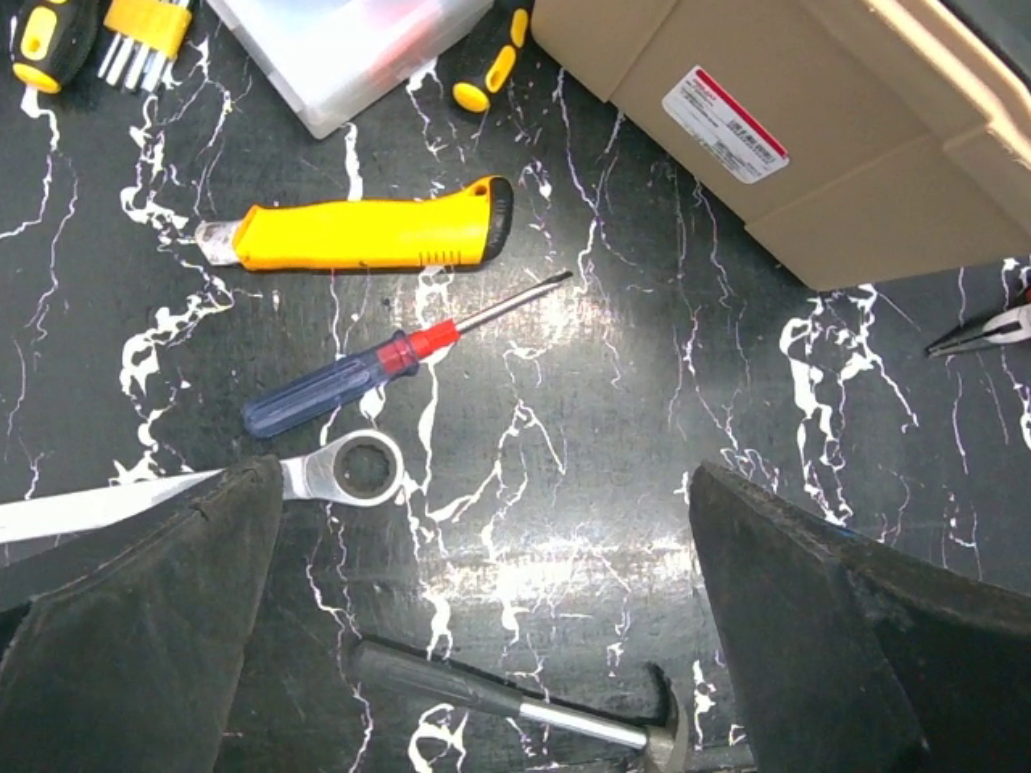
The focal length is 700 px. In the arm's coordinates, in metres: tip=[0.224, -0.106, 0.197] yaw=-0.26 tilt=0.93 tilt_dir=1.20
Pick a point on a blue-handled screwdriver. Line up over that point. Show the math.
Blue-handled screwdriver: pixel (321, 385)
Spot straight below the gripper: (429, 446)
Offset right in the picture ~ -0.049 m
Offset up in the picture ~ 0.028 m
Picture right, in the arm's axes = (cos(yaw), sin(yaw)) = (cos(-0.26), sin(-0.26)) = (0.966, -0.257)
Picture up, in the arm's axes = (-sin(yaw), cos(yaw)) = (0.257, 0.966)
Move = offset right * picture right + offset up * picture up = -0.049 * (0.966, -0.257) + 0.028 * (0.257, 0.966) = (-0.040, 0.040) m
Target = tip + move = (0.224, -0.106) + (-0.040, 0.040) = (0.184, -0.066) m
Distance to move = sqrt((-0.040)**2 + 0.040**2) = 0.057 m
Lined up already (within 0.02 m)? 0.057 >= 0.02, so no
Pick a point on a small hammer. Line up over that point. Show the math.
Small hammer: pixel (516, 709)
Spot straight below the gripper: (429, 446)
Offset right in the picture ~ 0.041 m
Offset up in the picture ~ -0.122 m
Picture right, in the arm's axes = (cos(yaw), sin(yaw)) = (cos(-0.26), sin(-0.26)) = (0.966, -0.257)
Picture up, in the arm's axes = (-sin(yaw), cos(yaw)) = (0.257, 0.966)
Move = offset right * picture right + offset up * picture up = 0.041 * (0.966, -0.257) + (-0.122) * (0.257, 0.966) = (0.008, -0.128) m
Target = tip + move = (0.224, -0.106) + (0.008, -0.128) = (0.232, -0.234) m
Distance to move = sqrt(0.008**2 + (-0.128)**2) = 0.128 m
Lined up already (within 0.02 m)? 0.128 >= 0.02, so no
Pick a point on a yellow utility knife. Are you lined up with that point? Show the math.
Yellow utility knife: pixel (372, 237)
Spot straight below the gripper: (429, 446)
Offset right in the picture ~ -0.027 m
Offset up in the picture ~ 0.094 m
Picture right, in the arm's axes = (cos(yaw), sin(yaw)) = (cos(-0.26), sin(-0.26)) = (0.966, -0.257)
Picture up, in the arm's axes = (-sin(yaw), cos(yaw)) = (0.257, 0.966)
Move = offset right * picture right + offset up * picture up = -0.027 * (0.966, -0.257) + 0.094 * (0.257, 0.966) = (-0.002, 0.098) m
Target = tip + move = (0.224, -0.106) + (-0.002, 0.098) = (0.222, -0.008) m
Distance to move = sqrt((-0.002)**2 + 0.098**2) = 0.098 m
Lined up (within 0.02 m)? 0.098 >= 0.02, so no
